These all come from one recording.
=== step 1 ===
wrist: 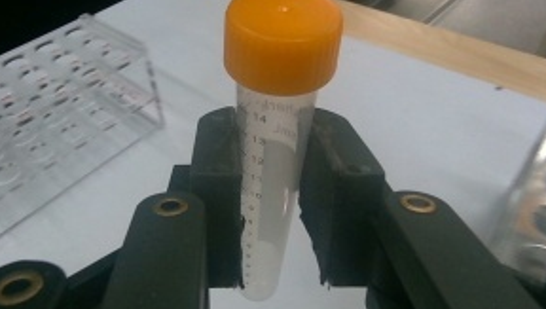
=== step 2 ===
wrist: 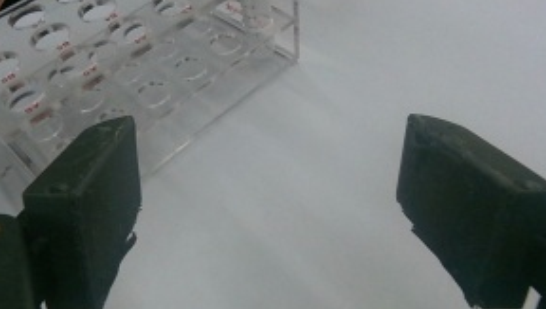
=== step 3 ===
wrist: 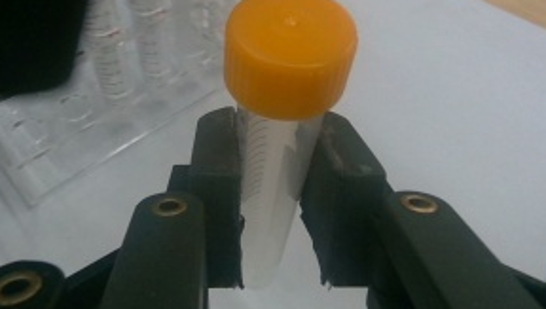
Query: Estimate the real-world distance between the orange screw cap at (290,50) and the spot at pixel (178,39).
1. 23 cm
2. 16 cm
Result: 2
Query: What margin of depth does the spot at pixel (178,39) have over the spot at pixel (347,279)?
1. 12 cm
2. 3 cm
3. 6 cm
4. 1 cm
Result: 1
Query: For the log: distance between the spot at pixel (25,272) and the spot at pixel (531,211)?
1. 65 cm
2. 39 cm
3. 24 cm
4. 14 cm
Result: 3
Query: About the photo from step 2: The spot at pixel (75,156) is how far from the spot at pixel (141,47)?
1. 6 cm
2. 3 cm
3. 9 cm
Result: 3
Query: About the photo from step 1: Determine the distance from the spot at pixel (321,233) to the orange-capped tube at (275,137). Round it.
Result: 2 cm
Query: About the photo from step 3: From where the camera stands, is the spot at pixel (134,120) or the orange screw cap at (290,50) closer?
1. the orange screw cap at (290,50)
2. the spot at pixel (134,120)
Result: 1
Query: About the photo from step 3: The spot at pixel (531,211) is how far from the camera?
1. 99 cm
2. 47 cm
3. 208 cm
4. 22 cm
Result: 4
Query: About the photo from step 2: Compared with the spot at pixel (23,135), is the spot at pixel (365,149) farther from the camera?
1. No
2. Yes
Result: 2
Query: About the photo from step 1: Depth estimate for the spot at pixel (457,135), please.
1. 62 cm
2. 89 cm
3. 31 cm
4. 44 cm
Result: 3
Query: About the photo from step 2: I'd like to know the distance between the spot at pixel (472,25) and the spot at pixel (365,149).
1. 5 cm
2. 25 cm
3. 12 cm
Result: 3
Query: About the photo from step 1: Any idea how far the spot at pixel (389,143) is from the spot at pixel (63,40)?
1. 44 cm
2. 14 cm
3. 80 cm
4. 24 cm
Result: 4
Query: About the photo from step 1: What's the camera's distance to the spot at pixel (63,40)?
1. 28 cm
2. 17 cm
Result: 1
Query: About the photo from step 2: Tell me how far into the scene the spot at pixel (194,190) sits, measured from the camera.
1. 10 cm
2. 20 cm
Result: 2
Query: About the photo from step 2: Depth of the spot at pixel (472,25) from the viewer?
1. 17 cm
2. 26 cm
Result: 2
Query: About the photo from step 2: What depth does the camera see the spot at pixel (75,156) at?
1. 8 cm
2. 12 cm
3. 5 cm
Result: 1
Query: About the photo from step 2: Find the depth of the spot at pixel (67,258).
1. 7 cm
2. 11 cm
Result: 1
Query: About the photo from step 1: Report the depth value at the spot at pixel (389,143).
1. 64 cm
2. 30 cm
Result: 2
